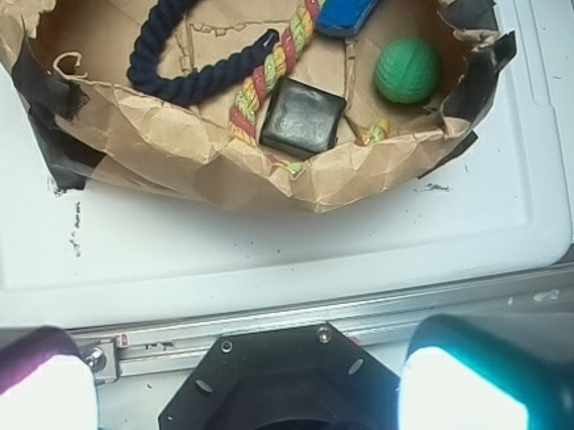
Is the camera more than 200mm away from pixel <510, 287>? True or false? True.
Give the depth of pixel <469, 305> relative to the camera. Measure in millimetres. 301mm.
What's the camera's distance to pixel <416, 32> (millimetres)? 296mm.
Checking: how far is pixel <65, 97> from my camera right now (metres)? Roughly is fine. 0.16m.
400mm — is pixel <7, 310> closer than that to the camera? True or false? True.
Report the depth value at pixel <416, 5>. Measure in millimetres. 294mm.
